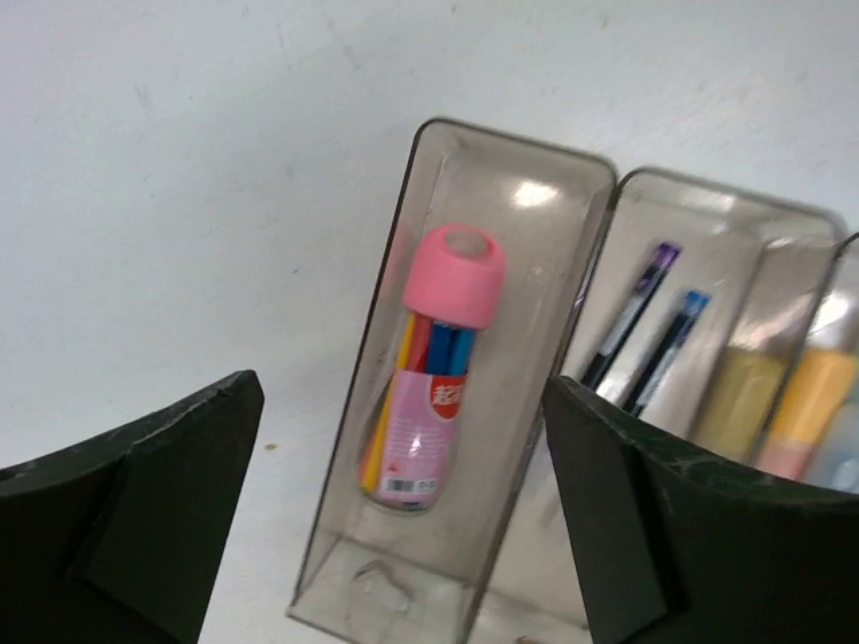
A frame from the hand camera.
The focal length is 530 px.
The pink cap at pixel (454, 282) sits 88 mm from the gripper's fingertips.
